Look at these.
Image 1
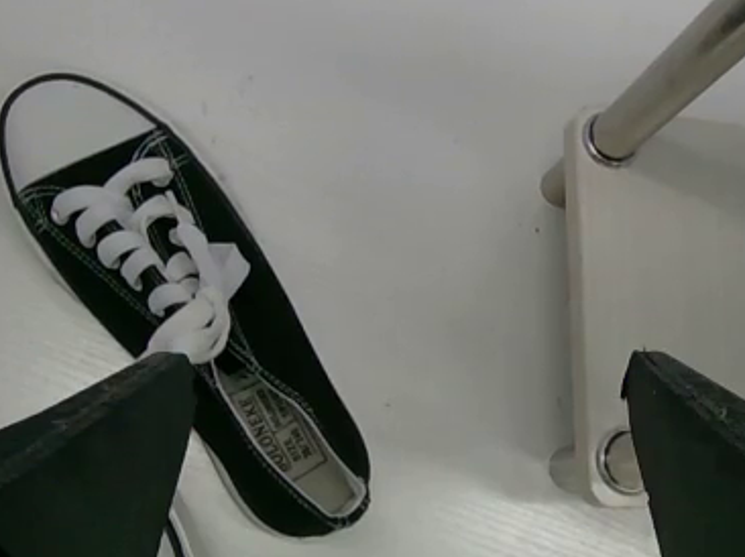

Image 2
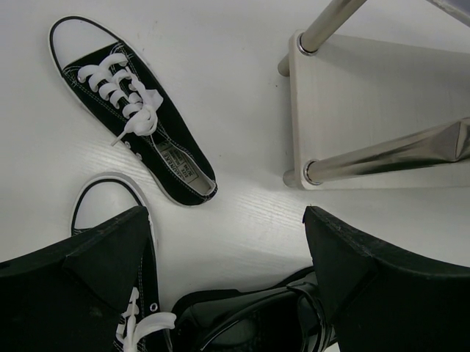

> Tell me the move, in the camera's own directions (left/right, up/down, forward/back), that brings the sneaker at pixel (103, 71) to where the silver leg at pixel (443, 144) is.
right: 26.7 centimeters, down: 9.0 centimeters, back: 11.6 centimeters
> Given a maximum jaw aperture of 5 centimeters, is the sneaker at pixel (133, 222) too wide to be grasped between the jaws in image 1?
yes
